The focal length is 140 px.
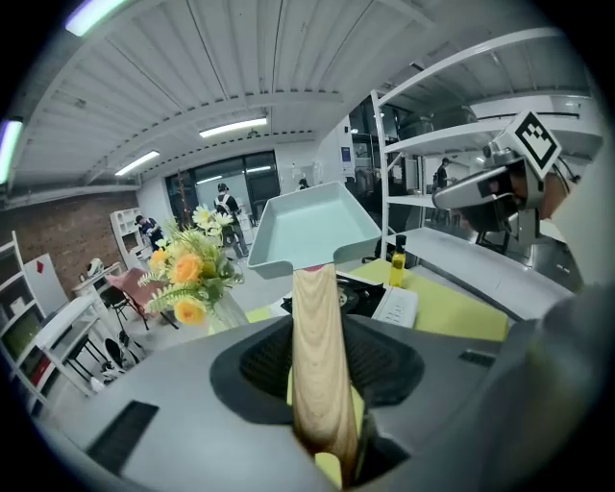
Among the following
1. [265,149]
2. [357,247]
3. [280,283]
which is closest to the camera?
[357,247]

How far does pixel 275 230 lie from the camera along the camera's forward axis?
0.22 metres

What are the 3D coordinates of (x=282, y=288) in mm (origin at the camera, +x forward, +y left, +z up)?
(1871, 364, -583)

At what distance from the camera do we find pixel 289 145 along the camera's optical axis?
358.2 centimetres

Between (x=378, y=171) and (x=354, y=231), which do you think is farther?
(x=378, y=171)

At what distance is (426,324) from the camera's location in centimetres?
31.8

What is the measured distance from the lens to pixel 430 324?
1.027 ft

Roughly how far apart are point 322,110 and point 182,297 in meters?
3.66

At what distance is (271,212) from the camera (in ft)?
0.79

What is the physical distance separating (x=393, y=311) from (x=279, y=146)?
14.673ft

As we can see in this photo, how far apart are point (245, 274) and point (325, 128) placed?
4.08m

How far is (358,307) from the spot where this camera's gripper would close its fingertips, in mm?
276

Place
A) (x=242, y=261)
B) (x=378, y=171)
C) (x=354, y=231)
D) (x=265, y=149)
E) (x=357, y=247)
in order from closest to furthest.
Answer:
(x=357, y=247)
(x=354, y=231)
(x=242, y=261)
(x=265, y=149)
(x=378, y=171)

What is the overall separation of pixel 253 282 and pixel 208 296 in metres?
2.09

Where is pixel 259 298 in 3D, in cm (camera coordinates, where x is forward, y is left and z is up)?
(171.3, 62.2, -67.1)

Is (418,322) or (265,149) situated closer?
(418,322)

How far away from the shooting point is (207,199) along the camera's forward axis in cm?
374.7

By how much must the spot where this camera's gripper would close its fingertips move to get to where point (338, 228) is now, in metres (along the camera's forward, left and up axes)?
(0.073, -0.030, 0.075)

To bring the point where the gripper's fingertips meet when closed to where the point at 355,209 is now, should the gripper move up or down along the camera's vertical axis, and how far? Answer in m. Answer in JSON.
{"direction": "up", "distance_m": 0.097}

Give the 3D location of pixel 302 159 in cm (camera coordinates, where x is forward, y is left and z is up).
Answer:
(374.9, 20.3, 243.8)

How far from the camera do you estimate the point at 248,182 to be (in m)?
3.92

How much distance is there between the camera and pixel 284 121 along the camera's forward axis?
106.91 inches

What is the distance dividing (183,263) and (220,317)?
116mm

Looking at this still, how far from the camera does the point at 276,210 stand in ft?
0.81

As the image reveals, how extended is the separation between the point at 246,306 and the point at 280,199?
172.8 centimetres

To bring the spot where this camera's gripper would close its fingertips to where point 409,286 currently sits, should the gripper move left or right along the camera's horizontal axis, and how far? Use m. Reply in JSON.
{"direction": "right", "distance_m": 0.365}

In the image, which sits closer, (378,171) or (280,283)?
(280,283)
